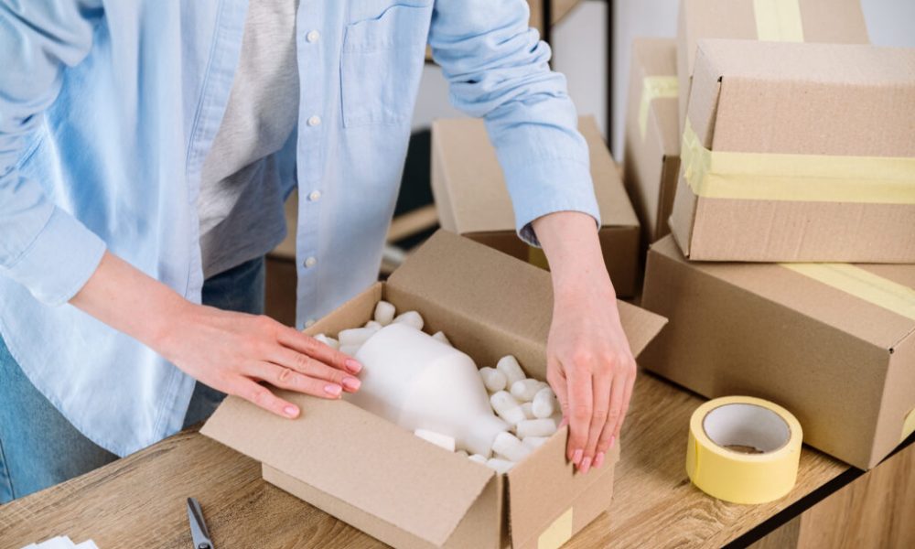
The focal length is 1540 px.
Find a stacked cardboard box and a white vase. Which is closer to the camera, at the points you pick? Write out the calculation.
Stacked cardboard box: at (652, 135), depth ≈ 191.4 cm
White vase: at (425, 387), depth ≈ 153.6 cm
Compare the depths: 153.6 < 191.4
Closer to the camera: white vase
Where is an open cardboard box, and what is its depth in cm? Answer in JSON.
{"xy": [492, 202], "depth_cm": 192.6}
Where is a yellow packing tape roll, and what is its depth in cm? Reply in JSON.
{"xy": [743, 449], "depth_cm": 166.5}
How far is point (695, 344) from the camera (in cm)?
171.9
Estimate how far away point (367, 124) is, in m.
1.788
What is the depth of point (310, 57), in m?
1.671
